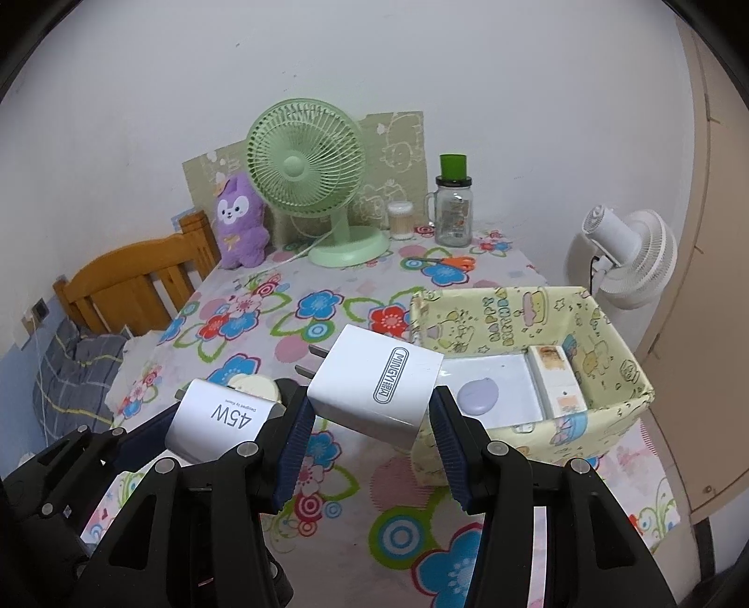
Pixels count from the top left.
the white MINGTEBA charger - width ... 4.4 centimeters
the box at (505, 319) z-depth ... 27.5 centimeters
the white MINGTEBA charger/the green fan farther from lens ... The green fan
